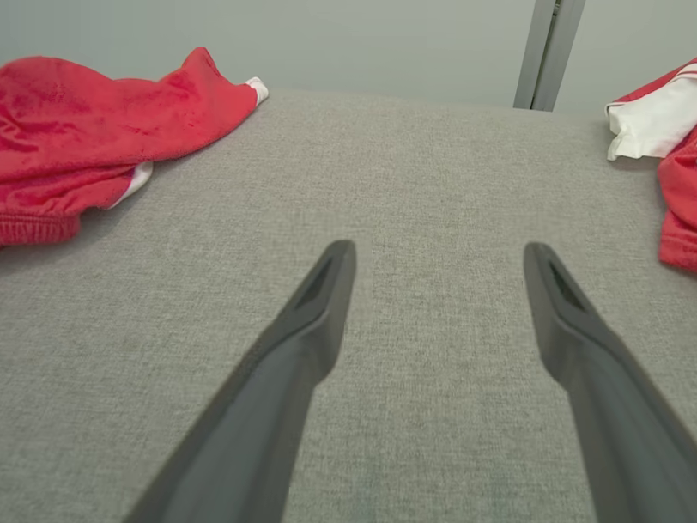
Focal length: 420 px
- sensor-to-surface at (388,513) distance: 6.2 inches
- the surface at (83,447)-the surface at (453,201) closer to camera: the surface at (83,447)
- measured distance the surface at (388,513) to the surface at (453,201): 7.2 inches
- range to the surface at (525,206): 10.4 inches
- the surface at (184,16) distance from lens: 27.6 inches
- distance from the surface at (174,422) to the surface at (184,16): 28.4 inches
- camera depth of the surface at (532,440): 6.5 inches
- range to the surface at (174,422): 7.3 inches
